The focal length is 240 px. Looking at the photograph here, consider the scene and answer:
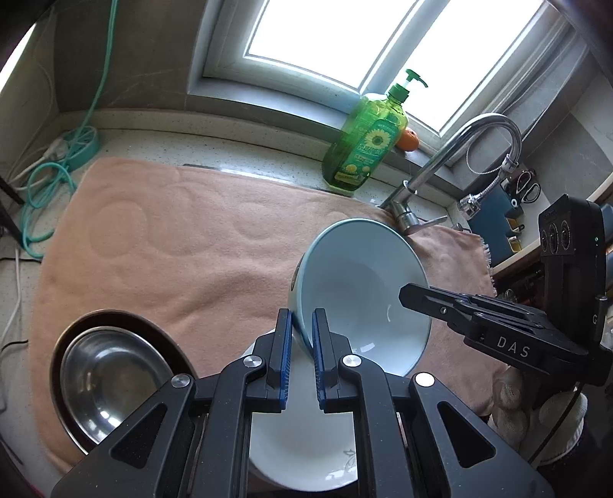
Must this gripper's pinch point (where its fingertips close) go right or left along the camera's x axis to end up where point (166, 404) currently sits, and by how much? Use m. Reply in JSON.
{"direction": "left", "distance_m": 0.042}

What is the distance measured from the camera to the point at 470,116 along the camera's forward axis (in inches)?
20.41

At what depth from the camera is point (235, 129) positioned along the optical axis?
41.0cm

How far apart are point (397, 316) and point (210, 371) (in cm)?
18.9

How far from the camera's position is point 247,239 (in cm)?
30.0

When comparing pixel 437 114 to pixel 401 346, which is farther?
pixel 437 114

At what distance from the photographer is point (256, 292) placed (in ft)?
0.88

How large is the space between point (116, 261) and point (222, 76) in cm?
44.8

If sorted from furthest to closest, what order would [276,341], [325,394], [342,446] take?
[342,446], [276,341], [325,394]

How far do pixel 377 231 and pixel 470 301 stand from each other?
102 mm

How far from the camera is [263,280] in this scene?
0.28 m

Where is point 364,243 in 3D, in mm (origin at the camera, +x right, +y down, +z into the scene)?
(45, -8, 166)

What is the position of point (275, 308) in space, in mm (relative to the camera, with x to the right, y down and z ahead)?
(-31, 63, 270)

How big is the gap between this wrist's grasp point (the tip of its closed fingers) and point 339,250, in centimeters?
5.4

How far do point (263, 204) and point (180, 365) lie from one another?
9.83 inches

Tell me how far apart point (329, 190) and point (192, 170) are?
0.880 feet

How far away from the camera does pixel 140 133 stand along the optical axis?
35.3 cm

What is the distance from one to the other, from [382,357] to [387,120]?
1.179ft

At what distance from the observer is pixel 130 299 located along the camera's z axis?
205 millimetres

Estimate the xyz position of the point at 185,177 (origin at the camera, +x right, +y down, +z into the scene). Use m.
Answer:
(-0.175, -0.115, 0.309)

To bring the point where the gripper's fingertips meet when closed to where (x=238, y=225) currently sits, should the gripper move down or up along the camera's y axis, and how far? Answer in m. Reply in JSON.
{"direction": "up", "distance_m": 0.074}

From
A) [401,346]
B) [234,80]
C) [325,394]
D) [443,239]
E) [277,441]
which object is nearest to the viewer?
[325,394]

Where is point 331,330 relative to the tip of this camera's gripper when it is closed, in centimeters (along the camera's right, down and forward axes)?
(2.2, 2.1, 3.6)

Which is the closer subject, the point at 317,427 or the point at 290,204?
the point at 317,427

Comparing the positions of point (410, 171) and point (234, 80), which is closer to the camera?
point (234, 80)

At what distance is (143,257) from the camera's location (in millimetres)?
232

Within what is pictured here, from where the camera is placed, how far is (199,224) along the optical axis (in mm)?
280
